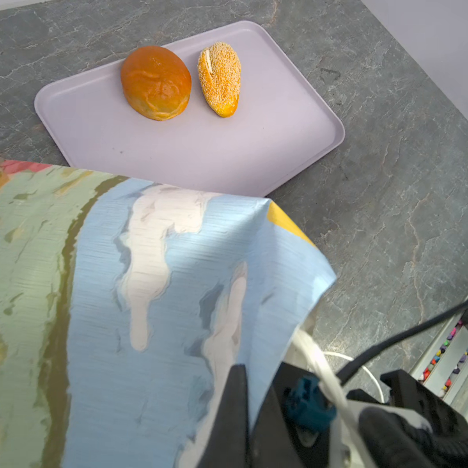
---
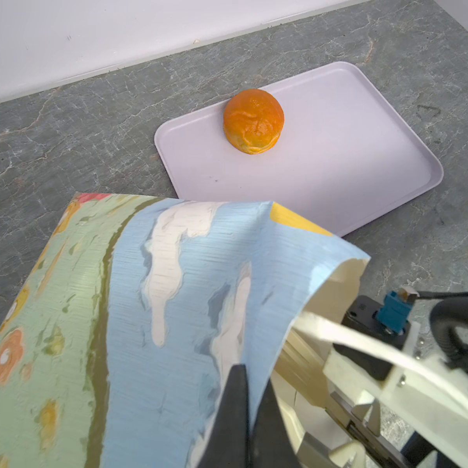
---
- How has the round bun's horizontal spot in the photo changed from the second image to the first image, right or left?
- Left
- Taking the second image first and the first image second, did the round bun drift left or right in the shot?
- Left
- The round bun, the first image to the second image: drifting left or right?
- Right
